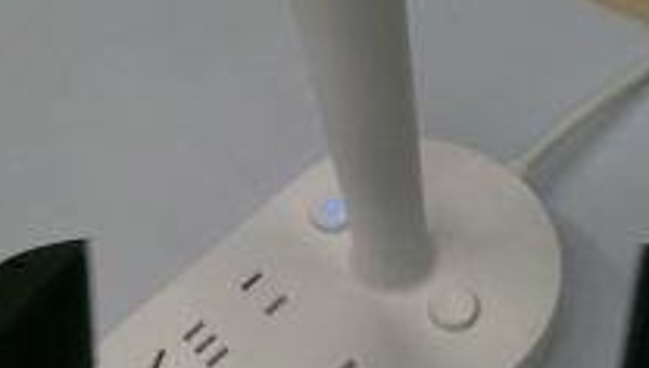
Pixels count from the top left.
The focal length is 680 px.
Point to the post, then give the depth in centimeters. Return JSON.
Answer: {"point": [354, 51], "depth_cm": 13.4}
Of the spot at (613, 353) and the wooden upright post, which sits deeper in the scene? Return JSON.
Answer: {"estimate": null}
What is the distance between the spot at (578, 238) and the spot at (547, 98), measured point to point in centimeters? Return JSON.
Answer: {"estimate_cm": 6.5}
Who is nearer to the camera, the spot at (528, 260) or the spot at (163, 185)? Return JSON.
Answer: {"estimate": "spot at (528, 260)"}
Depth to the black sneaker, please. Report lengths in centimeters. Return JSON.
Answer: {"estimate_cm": null}
